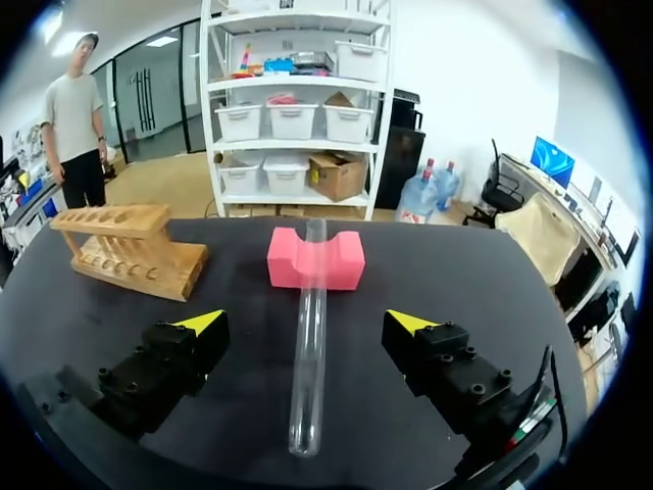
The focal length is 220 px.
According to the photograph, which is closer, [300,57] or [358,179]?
[300,57]

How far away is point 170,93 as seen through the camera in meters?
2.22

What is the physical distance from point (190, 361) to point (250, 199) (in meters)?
1.52

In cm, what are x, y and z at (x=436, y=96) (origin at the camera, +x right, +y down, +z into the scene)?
(108.2, -123.9, 135.6)

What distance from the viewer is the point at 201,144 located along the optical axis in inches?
112.34

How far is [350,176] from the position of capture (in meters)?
1.42

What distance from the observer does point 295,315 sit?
175mm

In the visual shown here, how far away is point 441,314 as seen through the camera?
175 millimetres

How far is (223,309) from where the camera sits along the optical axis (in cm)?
17.2

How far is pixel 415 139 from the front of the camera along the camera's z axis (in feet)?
4.43

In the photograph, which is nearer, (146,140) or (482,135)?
(482,135)

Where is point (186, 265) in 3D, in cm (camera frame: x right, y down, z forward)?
(-12.5, 2.8, 18.7)

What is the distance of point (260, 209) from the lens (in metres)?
1.60

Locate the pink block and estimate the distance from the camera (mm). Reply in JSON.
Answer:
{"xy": [342, 260], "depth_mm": 177}

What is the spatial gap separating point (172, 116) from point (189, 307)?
12.153ft

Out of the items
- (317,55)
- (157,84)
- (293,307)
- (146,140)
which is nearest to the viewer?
(293,307)

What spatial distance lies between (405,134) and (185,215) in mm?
1860

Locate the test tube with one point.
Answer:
[308, 357]

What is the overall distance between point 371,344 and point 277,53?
1.86m
